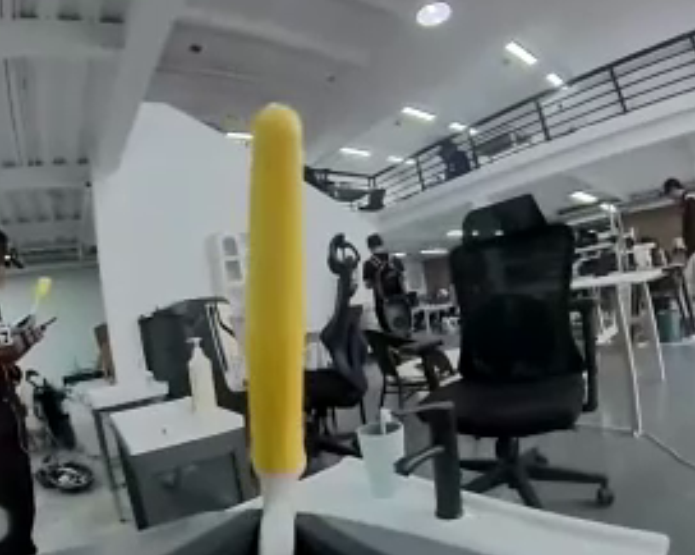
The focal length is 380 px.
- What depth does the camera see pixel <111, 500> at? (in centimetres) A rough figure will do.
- I'd estimate 212 cm.
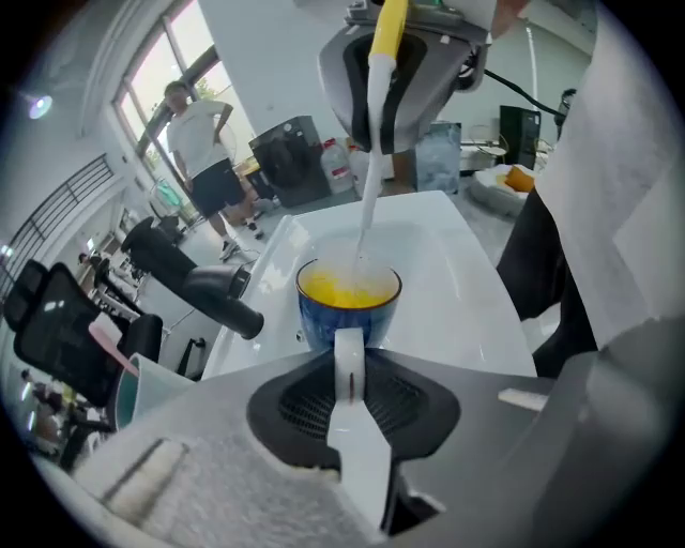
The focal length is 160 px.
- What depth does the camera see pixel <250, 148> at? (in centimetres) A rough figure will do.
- I'd estimate 134 cm.
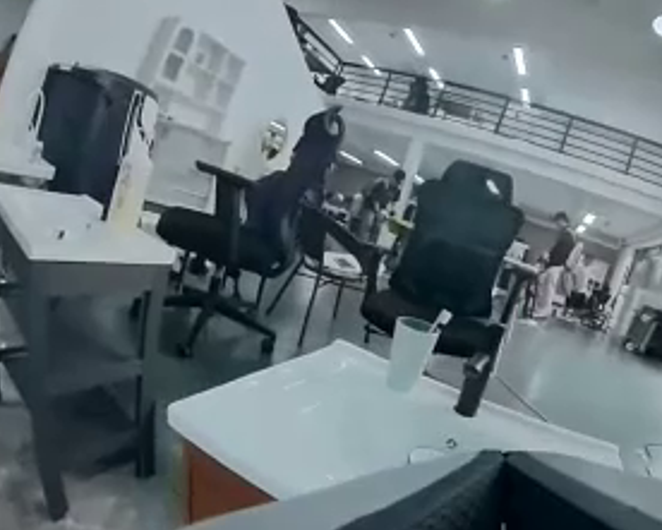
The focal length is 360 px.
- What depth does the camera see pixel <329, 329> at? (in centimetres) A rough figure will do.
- I'd estimate 217 cm.
